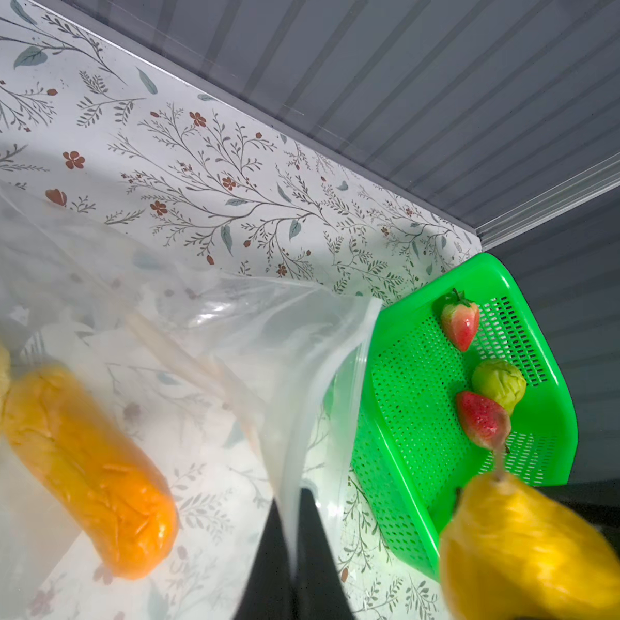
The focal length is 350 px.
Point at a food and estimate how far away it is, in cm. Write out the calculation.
Position in the image: (89, 463)
Endpoints: (20, 379), (164, 557)
Size in pixels = sqrt((164 - 20)^2 + (557 - 379)^2) = 229 px
True size ≈ 11.7 cm
Depth = focal length * true size / size in pixels = 350 * 11.7 / 229 = 17.9 cm
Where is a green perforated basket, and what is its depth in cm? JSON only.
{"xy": [409, 345], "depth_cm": 47.9}
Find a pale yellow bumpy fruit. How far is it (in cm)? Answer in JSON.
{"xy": [526, 562], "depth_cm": 9.5}
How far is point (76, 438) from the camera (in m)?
0.177
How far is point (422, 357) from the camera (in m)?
0.486
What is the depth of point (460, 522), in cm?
10.8
